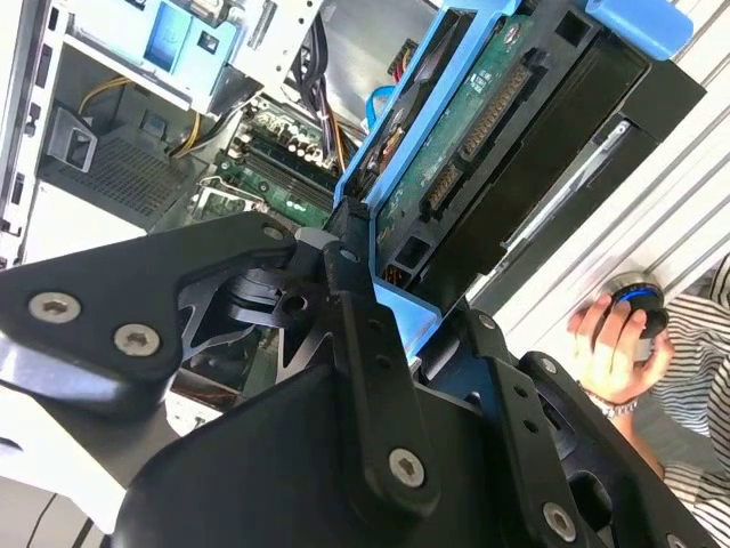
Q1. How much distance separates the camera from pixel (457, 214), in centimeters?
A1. Depth: 11.9 cm.

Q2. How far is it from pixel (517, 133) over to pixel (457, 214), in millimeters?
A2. Close to 24 mm.

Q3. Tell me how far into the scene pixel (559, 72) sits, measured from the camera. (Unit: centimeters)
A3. I'd estimate 10.1 cm.

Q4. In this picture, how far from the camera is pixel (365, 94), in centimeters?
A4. Depth: 42.9 cm.

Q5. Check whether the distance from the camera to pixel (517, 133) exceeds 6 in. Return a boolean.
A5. False

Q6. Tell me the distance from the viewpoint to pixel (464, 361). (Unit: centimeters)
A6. That's 11.5 cm.

